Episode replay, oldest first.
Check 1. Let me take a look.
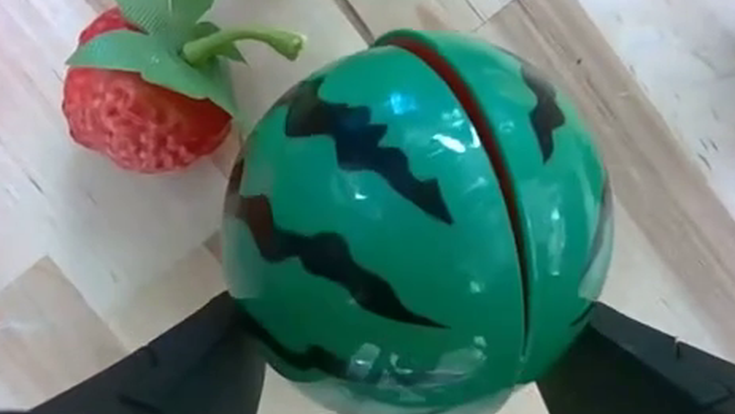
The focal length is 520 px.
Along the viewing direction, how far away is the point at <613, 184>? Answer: 0.121 meters.
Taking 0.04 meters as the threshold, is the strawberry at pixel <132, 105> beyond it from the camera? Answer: Yes.
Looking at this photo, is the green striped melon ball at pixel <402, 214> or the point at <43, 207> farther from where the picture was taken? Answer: The point at <43, 207>.
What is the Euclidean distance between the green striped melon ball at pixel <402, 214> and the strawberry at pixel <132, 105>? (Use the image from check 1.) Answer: 0.055 meters.
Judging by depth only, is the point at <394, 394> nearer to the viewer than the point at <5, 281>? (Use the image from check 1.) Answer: Yes.
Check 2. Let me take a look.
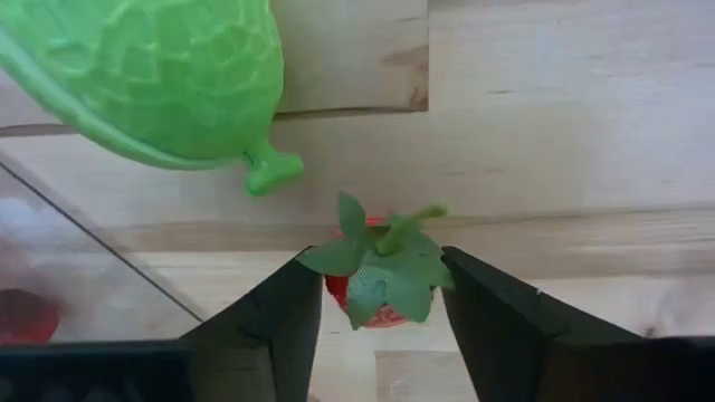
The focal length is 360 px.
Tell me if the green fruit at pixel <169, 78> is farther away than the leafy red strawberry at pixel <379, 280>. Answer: No.
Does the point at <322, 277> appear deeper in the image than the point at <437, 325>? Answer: No.
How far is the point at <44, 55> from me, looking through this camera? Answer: 0.060 meters.
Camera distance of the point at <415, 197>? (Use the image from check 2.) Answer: 0.111 meters.
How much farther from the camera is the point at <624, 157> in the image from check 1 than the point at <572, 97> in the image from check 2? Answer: 0.024 meters.
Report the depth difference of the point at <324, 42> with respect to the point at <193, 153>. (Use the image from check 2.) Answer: 0.021 meters.
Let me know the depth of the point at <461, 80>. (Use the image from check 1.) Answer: 0.071 meters.
